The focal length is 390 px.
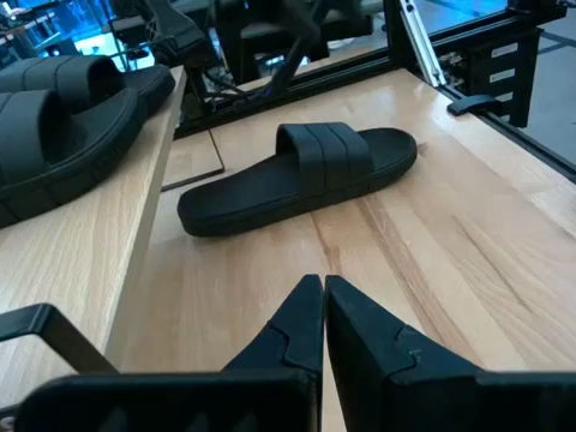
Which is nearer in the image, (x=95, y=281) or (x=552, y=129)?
(x=95, y=281)

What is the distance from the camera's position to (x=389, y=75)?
0.653m

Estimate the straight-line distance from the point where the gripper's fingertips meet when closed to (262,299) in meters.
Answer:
0.231

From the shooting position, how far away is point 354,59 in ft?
2.263

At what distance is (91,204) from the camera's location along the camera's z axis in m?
0.225

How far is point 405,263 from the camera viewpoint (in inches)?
12.72

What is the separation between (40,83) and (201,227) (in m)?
0.187

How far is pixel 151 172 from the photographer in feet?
0.782

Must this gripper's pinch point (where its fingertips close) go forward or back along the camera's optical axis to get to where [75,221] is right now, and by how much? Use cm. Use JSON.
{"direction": "forward", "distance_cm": 10.5}

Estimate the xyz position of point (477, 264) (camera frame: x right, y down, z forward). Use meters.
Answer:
(0.148, 0.038, 0.303)

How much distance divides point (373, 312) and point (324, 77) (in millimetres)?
647

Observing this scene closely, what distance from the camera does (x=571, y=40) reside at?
8.921 feet

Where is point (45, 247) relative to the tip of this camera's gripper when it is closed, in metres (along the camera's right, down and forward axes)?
(-0.136, -0.004, 0.091)

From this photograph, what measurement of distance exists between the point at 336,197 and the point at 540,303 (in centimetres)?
20.5

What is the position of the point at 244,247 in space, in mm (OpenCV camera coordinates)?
(-44, 32, 393)

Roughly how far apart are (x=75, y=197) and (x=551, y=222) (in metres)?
0.355

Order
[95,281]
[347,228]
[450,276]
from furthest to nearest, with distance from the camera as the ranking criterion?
[347,228]
[450,276]
[95,281]

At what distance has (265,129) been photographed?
60.9 cm

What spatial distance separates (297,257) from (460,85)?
1.669 ft

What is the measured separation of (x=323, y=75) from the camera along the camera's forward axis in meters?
0.687

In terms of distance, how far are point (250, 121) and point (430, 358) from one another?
2.032ft

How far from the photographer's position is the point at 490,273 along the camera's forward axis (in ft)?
0.964

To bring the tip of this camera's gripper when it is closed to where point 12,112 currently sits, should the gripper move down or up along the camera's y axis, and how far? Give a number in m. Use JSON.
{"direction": "up", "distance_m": 0.081}

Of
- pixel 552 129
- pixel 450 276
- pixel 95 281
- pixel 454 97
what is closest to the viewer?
pixel 95 281

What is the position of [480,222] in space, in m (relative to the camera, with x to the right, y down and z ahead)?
(0.167, 0.006, 0.337)

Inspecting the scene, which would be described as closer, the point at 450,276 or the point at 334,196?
the point at 450,276

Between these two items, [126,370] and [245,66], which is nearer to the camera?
[126,370]
